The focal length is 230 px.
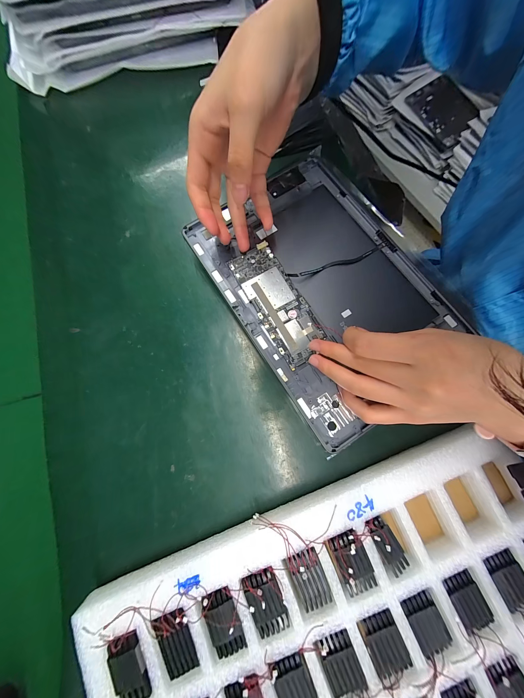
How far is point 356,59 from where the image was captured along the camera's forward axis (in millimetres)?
188

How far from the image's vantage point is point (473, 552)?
173 millimetres

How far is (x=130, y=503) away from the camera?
0.209 m

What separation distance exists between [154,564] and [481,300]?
37.9 centimetres

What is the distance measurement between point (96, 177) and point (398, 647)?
0.537 metres

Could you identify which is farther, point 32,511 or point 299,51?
point 32,511

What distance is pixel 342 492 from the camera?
183 mm

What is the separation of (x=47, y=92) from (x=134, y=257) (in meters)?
0.280

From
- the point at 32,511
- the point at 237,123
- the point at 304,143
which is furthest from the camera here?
the point at 32,511

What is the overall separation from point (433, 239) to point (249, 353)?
1.247 meters

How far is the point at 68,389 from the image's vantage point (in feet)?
0.745

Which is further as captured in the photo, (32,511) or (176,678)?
(32,511)

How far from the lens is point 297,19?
0.455ft

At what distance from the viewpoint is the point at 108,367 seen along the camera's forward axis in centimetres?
23.3

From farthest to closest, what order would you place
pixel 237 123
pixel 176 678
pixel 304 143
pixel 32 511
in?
pixel 32 511, pixel 304 143, pixel 176 678, pixel 237 123

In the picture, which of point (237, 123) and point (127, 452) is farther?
point (127, 452)

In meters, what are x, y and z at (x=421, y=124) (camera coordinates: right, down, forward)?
(0.602, -0.848, 0.864)

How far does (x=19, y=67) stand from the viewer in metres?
0.290

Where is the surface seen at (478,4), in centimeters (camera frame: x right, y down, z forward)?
(17.4, -27.7, 18.4)

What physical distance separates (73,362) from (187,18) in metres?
0.453

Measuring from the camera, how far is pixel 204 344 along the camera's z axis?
0.235 m

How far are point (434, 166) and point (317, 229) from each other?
3.479 ft

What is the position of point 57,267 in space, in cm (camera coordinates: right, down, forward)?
(-23.0, -9.3, 25.9)
